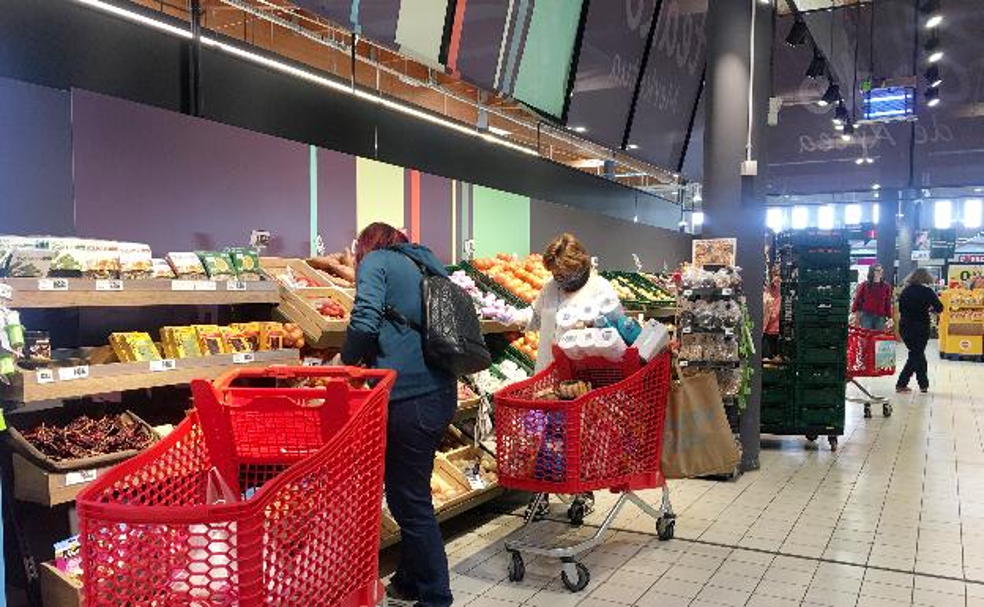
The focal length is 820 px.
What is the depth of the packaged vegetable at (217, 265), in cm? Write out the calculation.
Edge pixels: (197, 252), (235, 275)
True size ~ 20.3 cm
Apparent size = sqrt((235 - 197)**2 + (275 - 252)**2) = 44 px
Depth = focal length * true size / apparent size = 820 * 20.3 / 44 = 378.3 cm
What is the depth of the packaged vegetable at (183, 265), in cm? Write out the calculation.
Edge pixels: (166, 254), (206, 276)
True size ~ 19.7 cm
Apparent size = sqrt((206 - 166)**2 + (276 - 254)**2) = 46 px
Depth = focal length * true size / apparent size = 820 * 19.7 / 46 = 351.2 cm
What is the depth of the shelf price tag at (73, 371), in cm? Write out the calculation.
Edge pixels: (58, 375), (89, 370)
True size ~ 10.7 cm
Apparent size = sqrt((89 - 58)**2 + (375 - 370)**2) = 31 px
Depth = focal length * true size / apparent size = 820 * 10.7 / 31 = 283.0 cm
